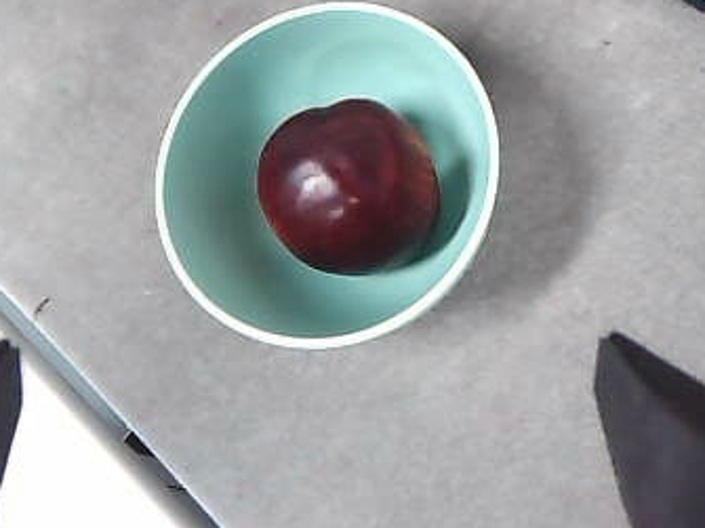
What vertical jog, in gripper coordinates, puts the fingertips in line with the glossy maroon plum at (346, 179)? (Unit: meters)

It's 0.049 meters down in the gripper's frame.

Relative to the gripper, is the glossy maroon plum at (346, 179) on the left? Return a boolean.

False

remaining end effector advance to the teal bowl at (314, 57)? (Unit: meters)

0.238 meters from the fingertips.

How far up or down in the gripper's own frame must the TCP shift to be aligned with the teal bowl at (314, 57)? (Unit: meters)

Move 0.027 meters down.

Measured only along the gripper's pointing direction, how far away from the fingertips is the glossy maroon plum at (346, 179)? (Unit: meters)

The glossy maroon plum at (346, 179): 0.172 meters.

